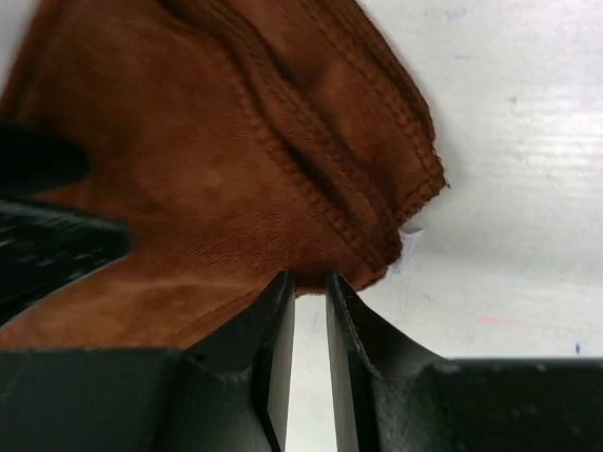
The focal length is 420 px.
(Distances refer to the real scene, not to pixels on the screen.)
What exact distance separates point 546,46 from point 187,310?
0.171m

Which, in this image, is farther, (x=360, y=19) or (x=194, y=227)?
(x=194, y=227)

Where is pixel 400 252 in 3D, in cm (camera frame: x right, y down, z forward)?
(3.6, 1.0, 15.0)

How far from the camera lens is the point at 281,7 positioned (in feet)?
0.422

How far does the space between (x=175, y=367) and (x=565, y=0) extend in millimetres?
136

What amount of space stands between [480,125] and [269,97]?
0.069m

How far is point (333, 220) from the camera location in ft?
0.470

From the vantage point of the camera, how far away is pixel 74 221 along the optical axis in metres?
0.128

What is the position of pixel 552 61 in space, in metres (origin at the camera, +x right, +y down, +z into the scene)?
(0.074, -0.048, 0.119)

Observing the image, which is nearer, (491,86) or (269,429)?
(269,429)

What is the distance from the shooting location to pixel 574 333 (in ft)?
0.516

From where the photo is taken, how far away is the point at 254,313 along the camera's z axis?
10.2 cm

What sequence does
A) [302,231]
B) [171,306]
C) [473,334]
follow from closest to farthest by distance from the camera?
1. [302,231]
2. [473,334]
3. [171,306]

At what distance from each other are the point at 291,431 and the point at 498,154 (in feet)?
0.638

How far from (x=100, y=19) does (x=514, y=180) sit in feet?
0.506

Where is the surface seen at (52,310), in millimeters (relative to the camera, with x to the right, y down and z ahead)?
(-126, 43, 211)

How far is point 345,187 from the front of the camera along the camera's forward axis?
0.458ft

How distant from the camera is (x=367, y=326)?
3.62 inches

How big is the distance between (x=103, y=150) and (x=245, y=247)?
0.072 meters

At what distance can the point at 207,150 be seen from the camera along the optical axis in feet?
0.500

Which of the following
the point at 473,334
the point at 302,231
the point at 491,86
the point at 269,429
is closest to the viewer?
the point at 269,429

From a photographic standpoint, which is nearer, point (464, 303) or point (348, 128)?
point (348, 128)

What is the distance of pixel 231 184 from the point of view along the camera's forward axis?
15.3 centimetres
